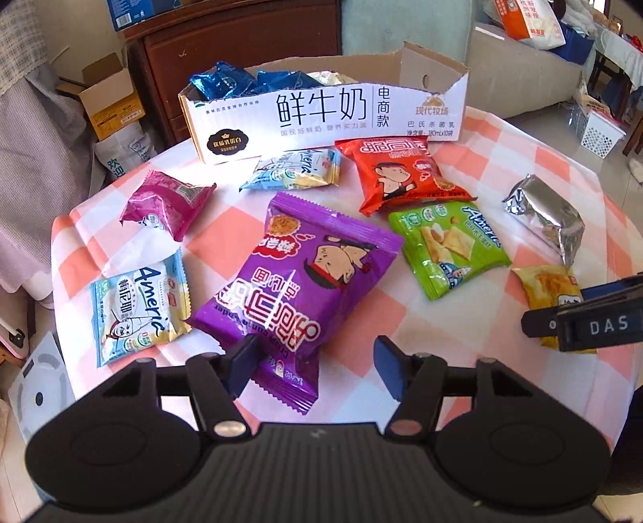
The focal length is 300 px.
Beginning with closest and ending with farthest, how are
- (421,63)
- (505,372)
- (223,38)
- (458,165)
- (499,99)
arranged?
(505,372) < (458,165) < (421,63) < (223,38) < (499,99)

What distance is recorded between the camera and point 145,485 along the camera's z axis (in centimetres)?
3.8

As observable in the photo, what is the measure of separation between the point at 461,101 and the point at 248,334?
0.29 m

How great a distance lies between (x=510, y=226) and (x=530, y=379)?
0.443 ft

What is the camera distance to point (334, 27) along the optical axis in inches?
20.92

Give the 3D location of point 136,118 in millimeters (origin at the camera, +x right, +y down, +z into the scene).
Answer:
(-424, -353, 535)

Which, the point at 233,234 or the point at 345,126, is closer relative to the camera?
the point at 233,234

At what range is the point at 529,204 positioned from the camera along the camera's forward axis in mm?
208

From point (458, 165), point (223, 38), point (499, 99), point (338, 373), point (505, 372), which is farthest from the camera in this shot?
point (499, 99)

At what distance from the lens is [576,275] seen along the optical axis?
193 mm

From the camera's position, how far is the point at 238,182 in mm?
266

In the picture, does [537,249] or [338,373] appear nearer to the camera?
[338,373]

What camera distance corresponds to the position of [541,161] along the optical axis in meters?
0.29

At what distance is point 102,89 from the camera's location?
1.382 feet

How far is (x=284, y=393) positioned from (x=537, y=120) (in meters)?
1.59

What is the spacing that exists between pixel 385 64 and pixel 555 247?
35.5cm

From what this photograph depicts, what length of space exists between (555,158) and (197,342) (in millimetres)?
466

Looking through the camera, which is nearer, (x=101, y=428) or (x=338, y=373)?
(x=101, y=428)

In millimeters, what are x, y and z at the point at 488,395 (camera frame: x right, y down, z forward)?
(47, 35, 68)

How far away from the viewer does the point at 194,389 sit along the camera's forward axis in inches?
2.92

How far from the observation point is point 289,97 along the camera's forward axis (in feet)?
0.78

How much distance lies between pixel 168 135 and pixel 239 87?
0.35 metres

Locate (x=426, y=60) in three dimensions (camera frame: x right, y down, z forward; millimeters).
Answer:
(139, -270, 298)
